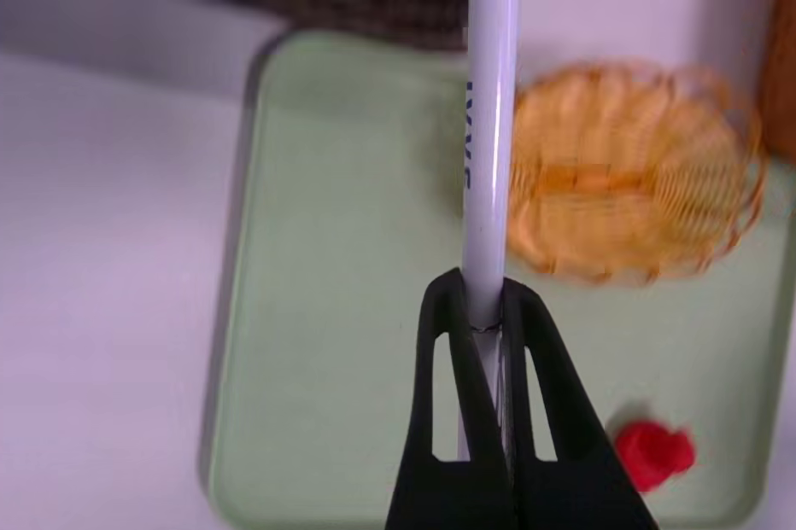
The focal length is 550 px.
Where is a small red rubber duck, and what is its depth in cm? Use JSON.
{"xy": [655, 451], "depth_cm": 34.9}
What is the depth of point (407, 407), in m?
0.321
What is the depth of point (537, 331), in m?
0.111
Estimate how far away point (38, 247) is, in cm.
25.9
